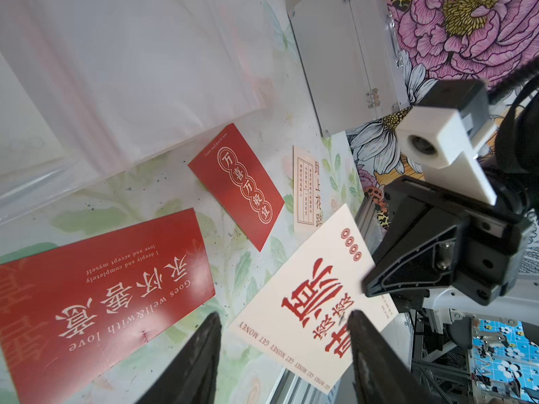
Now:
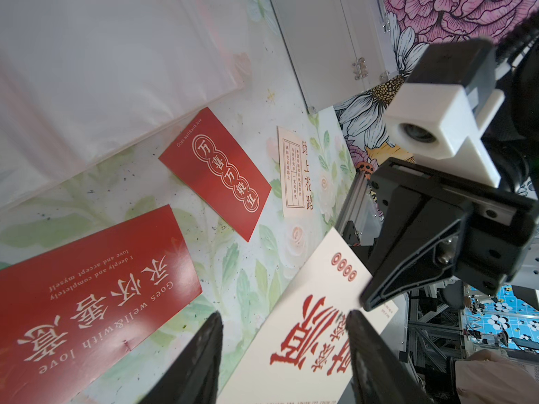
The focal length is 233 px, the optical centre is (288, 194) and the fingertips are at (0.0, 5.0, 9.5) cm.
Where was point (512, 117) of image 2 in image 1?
[516, 154]
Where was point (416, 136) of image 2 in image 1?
[421, 148]
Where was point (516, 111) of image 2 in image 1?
[519, 149]
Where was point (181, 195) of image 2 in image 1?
[204, 200]
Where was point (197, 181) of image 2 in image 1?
[219, 189]
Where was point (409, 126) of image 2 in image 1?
[416, 139]
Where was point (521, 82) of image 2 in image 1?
[525, 125]
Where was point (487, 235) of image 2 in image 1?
[481, 245]
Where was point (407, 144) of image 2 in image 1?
[414, 155]
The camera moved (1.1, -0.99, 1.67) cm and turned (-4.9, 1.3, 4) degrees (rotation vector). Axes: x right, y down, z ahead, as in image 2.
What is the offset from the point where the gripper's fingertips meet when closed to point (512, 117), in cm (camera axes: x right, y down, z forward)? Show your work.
Match in image 1: (516, 154)
Lens distortion: small
With the camera's turn undone = (516, 154) rotated by (4.9, -1.3, -4) degrees = (507, 118)
Parallax in x = 507 - 512 = -5 px, too small to triangulate
Estimated depth ~ 17.3 cm
Right of the camera ~ 16.7 cm
Down from the camera ~ -5.3 cm
Offset = (right, down, depth) - fingertips = (16.7, -5.3, 17.3) - (0.0, 5.0, 9.5) = (16.7, -10.3, 7.8) cm
Would closing now pinch that exact spot? no
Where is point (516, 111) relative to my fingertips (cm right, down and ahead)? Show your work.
Match in image 1: (519, 149)
Lens distortion: small
With the camera's turn undone = (519, 149) rotated by (4.9, -1.3, -4) degrees = (510, 113)
Parallax in x = 510 - 516 = -6 px, too small to triangulate
Estimated depth ~ 16.9 cm
Right of the camera ~ 16.6 cm
Down from the camera ~ -5.6 cm
Offset = (right, down, depth) - fingertips = (16.6, -5.6, 16.9) - (0.0, 5.0, 9.5) = (16.6, -10.6, 7.4) cm
Would closing now pinch that exact spot? no
